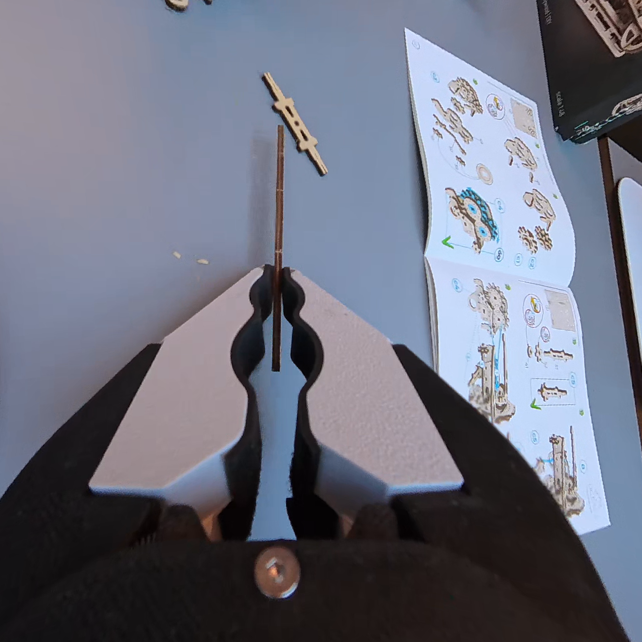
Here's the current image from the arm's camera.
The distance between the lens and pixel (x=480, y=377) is twenty-two centimetres.
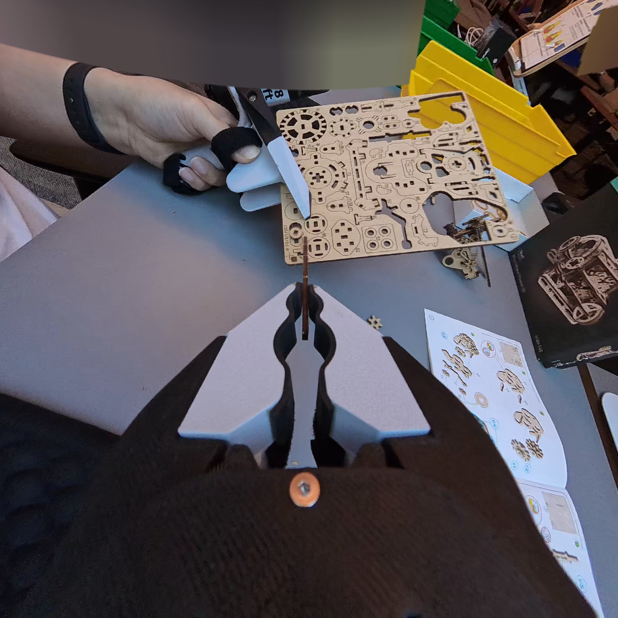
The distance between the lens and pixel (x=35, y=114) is twenty-four centimetres.
